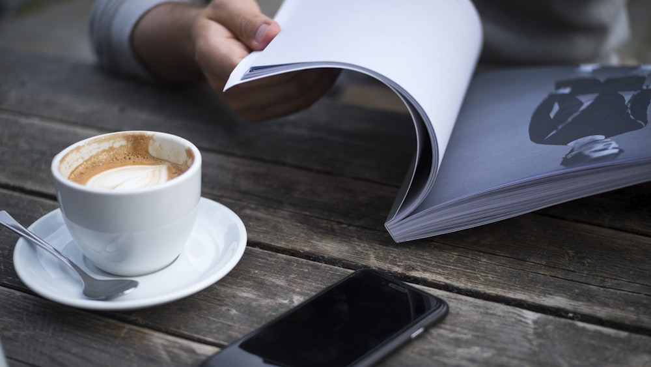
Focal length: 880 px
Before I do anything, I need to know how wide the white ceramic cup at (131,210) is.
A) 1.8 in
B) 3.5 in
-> B
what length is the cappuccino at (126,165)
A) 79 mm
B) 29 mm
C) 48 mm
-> A
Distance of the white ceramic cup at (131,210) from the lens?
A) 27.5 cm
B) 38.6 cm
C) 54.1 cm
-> C
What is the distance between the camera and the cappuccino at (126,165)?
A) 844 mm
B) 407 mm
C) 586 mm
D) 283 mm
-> C
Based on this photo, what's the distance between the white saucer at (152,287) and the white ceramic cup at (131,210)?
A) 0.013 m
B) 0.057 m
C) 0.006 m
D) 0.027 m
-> B
